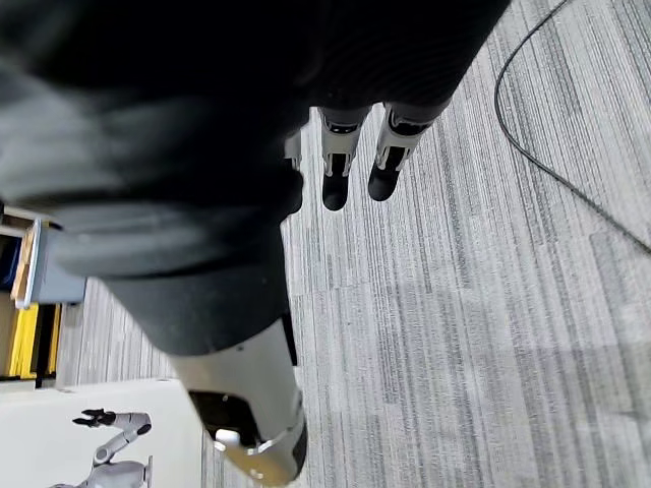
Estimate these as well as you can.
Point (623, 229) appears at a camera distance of 17.3 inches.
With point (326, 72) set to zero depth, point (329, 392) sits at 24.9 inches.
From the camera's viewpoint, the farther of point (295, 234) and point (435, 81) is point (295, 234).
